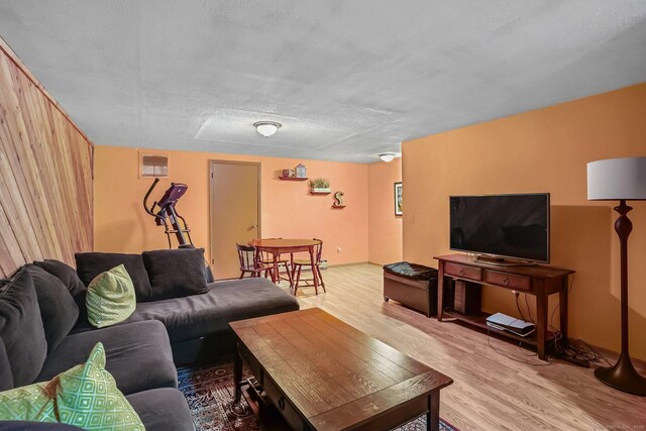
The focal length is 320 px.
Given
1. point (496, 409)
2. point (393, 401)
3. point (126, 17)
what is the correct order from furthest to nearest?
point (496, 409)
point (126, 17)
point (393, 401)

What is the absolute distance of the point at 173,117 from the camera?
129 inches

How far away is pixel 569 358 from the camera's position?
2.53 meters

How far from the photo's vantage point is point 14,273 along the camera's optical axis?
1906 millimetres

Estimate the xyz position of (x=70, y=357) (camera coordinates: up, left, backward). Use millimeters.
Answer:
(-765, 1359, -1697)

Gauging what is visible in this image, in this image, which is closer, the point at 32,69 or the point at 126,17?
the point at 126,17

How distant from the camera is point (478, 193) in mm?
3602

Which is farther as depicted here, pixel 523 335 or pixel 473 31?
pixel 523 335

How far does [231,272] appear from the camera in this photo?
18.0 ft

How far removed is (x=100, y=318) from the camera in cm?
214

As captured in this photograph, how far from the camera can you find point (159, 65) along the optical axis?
2.10 m

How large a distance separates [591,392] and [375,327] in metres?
1.69

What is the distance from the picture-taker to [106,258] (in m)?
2.64

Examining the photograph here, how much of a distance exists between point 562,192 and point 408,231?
1966 mm

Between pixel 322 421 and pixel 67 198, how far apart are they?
3.41m

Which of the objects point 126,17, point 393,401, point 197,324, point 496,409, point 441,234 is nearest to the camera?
point 393,401

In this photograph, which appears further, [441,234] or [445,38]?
[441,234]

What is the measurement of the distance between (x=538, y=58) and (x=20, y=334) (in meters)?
3.15

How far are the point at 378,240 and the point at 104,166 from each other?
4963mm

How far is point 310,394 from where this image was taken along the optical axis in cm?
132

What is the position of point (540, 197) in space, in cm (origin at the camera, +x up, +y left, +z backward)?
(16, -188, -273)

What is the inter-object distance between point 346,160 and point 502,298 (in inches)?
154

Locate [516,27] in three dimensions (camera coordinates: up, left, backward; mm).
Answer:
(994, -1023, -1671)
